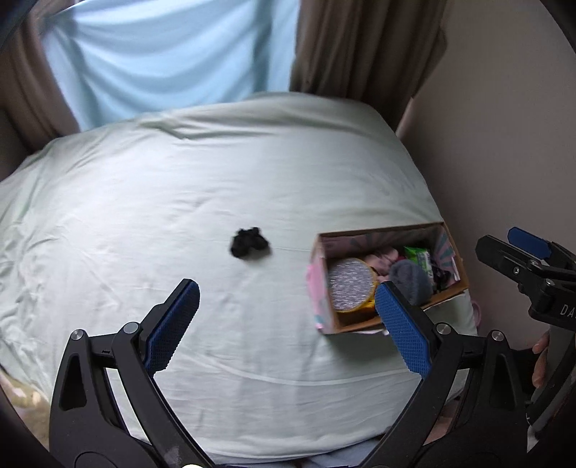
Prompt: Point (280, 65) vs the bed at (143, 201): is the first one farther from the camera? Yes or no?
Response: yes

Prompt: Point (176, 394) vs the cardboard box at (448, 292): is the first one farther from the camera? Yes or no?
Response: no

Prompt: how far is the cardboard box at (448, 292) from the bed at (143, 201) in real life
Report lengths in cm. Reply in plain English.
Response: distance from the bed at (143, 201) to the cardboard box at (448, 292) is roughly 75.0cm

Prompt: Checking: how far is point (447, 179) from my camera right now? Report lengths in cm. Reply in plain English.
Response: The range from the camera to point (447, 179) is 69.8cm.

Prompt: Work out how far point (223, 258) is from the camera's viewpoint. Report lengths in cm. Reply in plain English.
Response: The distance from the camera to point (223, 258) is 43.9cm.

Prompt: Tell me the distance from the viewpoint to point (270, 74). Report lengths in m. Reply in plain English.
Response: Looking through the camera, point (270, 74) is about 0.794m away.

